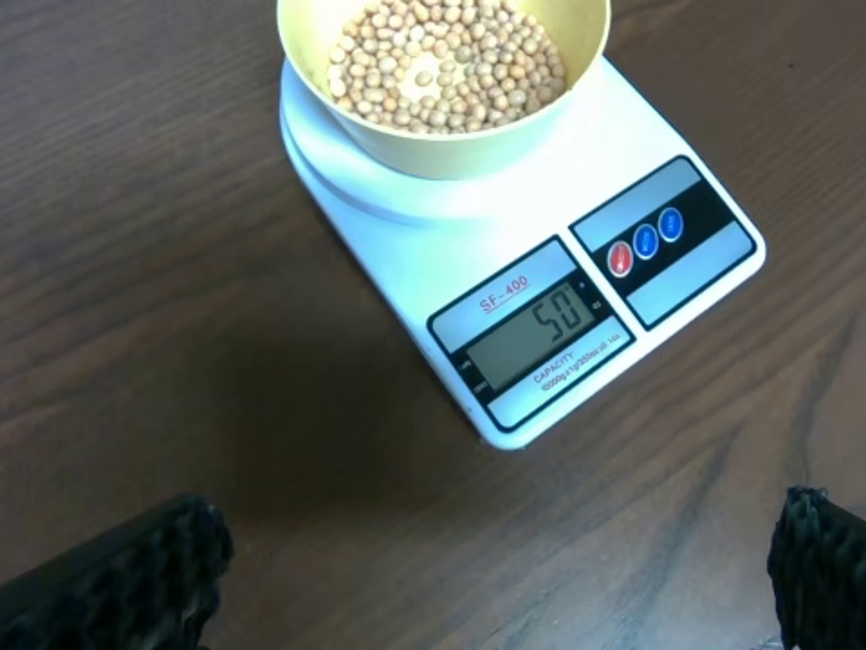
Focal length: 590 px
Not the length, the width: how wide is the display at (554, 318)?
Approximately 2.0 centimetres

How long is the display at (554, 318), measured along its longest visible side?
Approximately 5.1 centimetres

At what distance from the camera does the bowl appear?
Approximately 21.3 centimetres

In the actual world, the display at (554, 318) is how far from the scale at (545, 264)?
Approximately 2.3 centimetres

